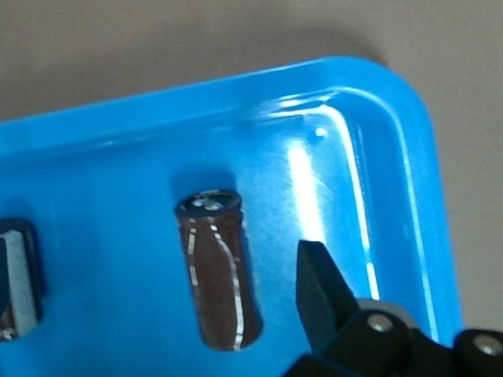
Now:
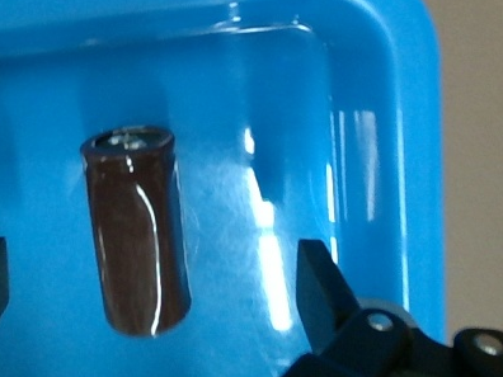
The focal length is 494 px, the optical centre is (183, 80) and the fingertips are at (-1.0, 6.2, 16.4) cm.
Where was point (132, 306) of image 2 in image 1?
[219, 328]
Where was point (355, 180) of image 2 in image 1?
[381, 220]
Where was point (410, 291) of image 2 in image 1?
[433, 304]
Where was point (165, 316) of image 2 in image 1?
[246, 335]
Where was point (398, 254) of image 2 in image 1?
[419, 274]
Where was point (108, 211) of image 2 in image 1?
[198, 257]
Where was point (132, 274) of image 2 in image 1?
[219, 304]
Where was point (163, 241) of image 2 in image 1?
[239, 278]
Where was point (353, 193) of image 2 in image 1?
[382, 229]
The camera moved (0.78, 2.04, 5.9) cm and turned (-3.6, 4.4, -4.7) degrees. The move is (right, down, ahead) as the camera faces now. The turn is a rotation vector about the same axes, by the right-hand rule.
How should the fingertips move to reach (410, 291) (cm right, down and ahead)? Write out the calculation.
Same point in image 1: (433, 304)
Lens distortion: small
With the camera's turn undone = (433, 304) rotated by (3.6, -4.4, 4.7) degrees = (365, 278)
Disparity in x = 365 - 410 = -45 px
Pixels from centre = 365 - 183 = 182 px
Depth = (focal length * move right - pixels from centre * move ahead) / disparity = (494 * 0.78 - 182 * 5.9) / (-45) = (385.32 - 1073.8) / (-45) = -688.48 / (-45) = 15.3 cm
Right of the camera ~ 7.1 cm
Down from the camera ~ 6.6 cm
From the fingertips = (right, down, depth) - fingertips = (7.1, 6.6, 15.3) - (-1.0, 6.2, 16.4) = (8.1, 0.4, -1.1) cm
Is that point where the fingertips would close? no
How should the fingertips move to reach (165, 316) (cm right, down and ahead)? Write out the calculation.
Same point in image 1: (246, 335)
Lens distortion: small
With the camera's turn undone = (246, 335) rotated by (3.6, -4.4, 4.7) degrees = (187, 298)
Disparity in x = 187 - 165 = 22 px
Pixels from centre = 187 - 183 = 4 px
Depth = (focal length * move right - pixels from centre * move ahead) / disparity = (494 * 0.78 - 4 * 5.9) / 22 = (385.32 - 23.6) / 22 = 361.72 / 22 = 16.4 cm
Right of the camera = (x - centre x) * depth / focal length = (165 - 183) * 16.4 / 494 = -0.6 cm
Down from the camera = (y - centre y) * depth / focal length = (316 - 80) * 16.4 / 494 = 7.8 cm
From the fingertips = (right, down, depth) - fingertips = (-0.6, 7.8, 16.4) - (-1.0, 6.2, 16.4) = (0.4, 1.6, 0.0) cm
Is that point where the fingertips would close? maybe
